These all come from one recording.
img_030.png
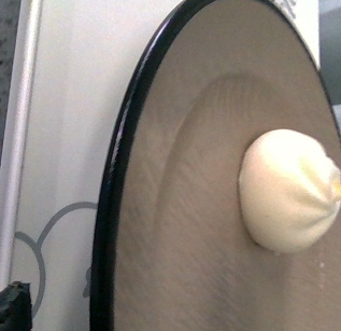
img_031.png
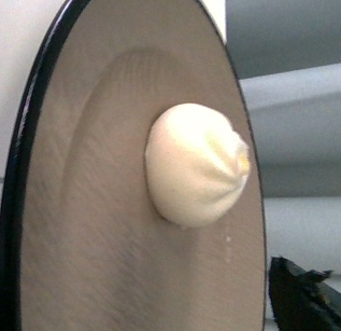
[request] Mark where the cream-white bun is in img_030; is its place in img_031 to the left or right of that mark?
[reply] Left
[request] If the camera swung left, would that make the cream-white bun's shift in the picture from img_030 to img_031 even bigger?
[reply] No
